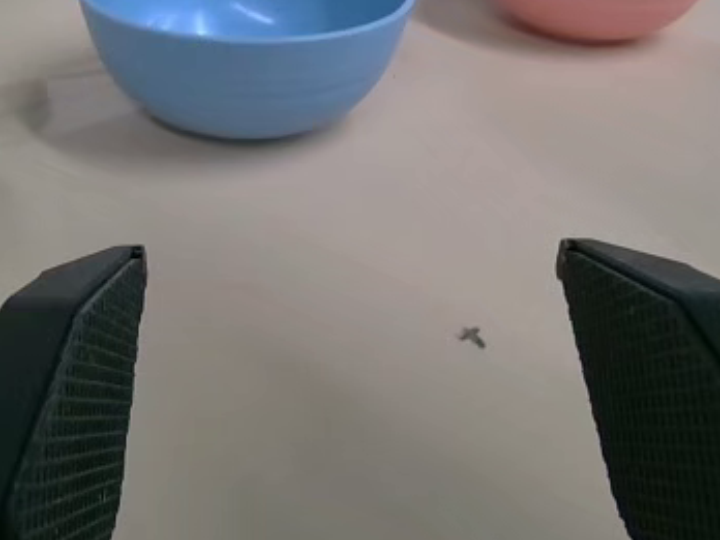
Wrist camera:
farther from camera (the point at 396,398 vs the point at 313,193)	point at 313,193
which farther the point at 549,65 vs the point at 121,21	point at 549,65
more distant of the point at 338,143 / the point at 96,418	point at 338,143
